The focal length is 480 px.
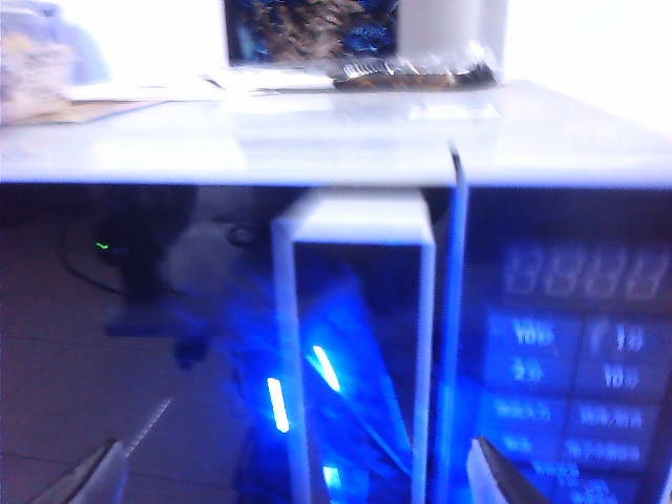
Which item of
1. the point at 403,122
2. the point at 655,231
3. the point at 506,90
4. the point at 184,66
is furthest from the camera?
the point at 184,66

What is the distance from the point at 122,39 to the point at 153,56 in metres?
0.05

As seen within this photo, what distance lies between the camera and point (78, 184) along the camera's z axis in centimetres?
15.4

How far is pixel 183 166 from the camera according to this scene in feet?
0.52

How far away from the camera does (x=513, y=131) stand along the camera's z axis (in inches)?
7.19

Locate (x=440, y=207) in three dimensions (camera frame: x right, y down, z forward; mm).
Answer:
(30, -13, 143)

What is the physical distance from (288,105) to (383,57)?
0.34 m

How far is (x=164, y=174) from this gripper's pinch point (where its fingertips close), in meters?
0.09

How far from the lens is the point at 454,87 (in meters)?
0.33

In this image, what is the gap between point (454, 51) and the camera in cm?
58.6

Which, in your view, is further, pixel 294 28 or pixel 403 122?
pixel 294 28

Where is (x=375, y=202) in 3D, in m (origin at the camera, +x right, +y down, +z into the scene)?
(0.009, -0.013, 0.129)

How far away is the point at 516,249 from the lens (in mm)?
147

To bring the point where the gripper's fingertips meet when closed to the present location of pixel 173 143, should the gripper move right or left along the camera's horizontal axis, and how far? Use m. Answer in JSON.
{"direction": "left", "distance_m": 0.058}

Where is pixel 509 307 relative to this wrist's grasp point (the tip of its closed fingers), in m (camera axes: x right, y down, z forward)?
(0.063, -0.019, 0.058)

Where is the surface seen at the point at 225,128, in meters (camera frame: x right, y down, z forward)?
(-0.053, -0.056, 0.218)

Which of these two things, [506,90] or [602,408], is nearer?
[602,408]

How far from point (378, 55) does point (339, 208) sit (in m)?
0.51

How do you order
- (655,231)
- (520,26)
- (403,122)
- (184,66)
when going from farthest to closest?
(184,66) > (520,26) > (403,122) > (655,231)

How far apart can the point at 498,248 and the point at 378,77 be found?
0.769 feet

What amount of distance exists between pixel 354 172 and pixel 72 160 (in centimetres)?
10.6

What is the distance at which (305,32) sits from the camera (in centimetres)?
58.7

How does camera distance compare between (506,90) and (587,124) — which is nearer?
(587,124)

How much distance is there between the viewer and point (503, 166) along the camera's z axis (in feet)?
0.47

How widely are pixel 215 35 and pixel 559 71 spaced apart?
19.00 inches

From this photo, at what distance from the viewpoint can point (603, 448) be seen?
168 millimetres
